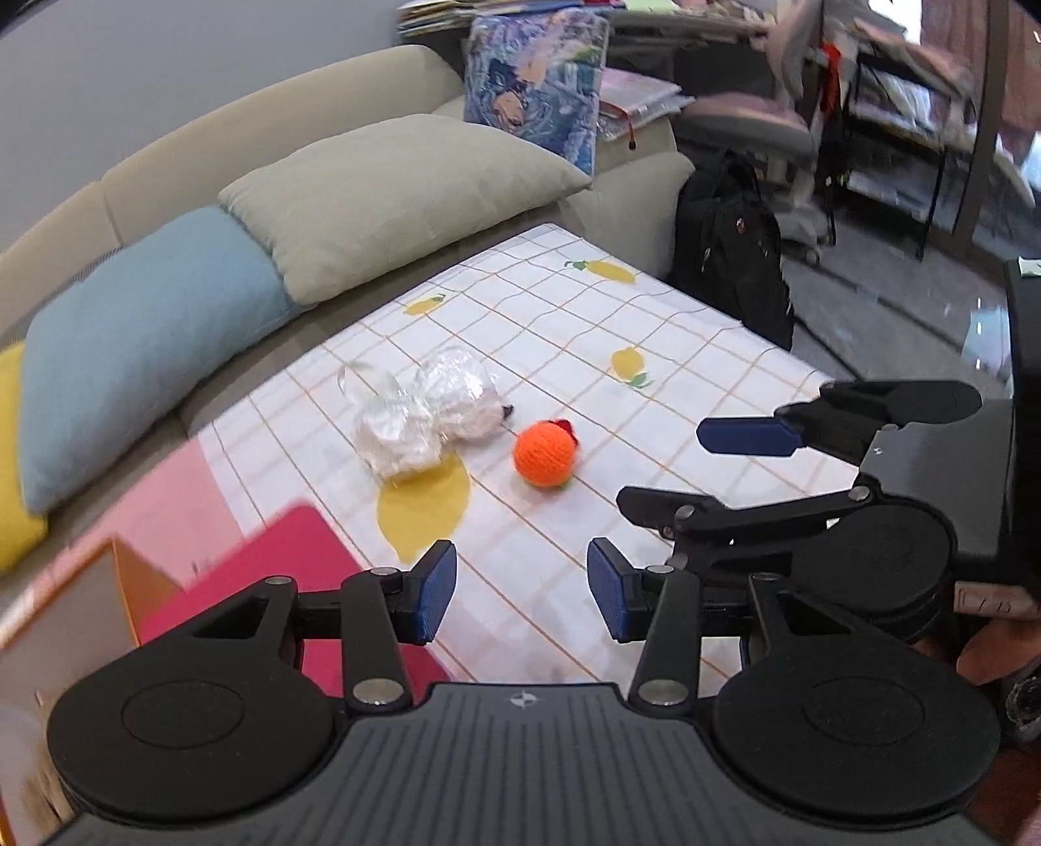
Would a gripper entering from the right border of the photo reach the orange-rimmed box at (127, 580) sooner than one entering from the left border?

no

If someone accidentally deleted half the image and the part of the orange-rimmed box at (127, 580) vanished, which half went, right or left?

left

